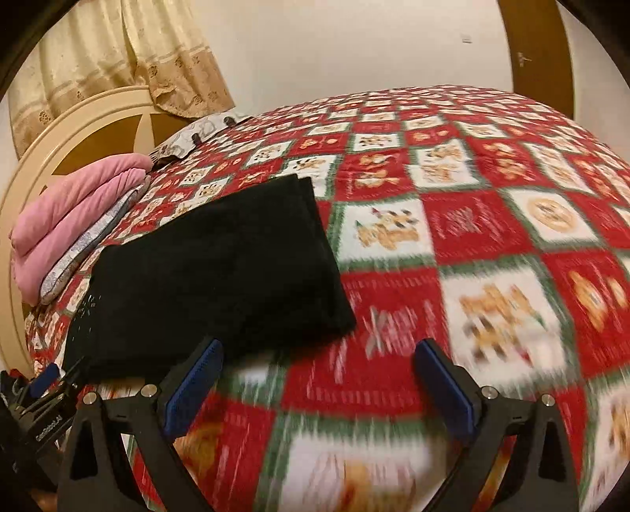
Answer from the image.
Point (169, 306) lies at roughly 132 millimeters from the camera.
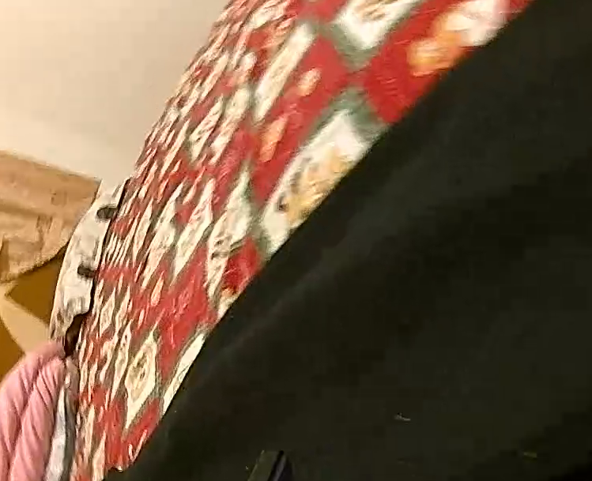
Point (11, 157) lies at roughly 1899 millimeters from the camera.
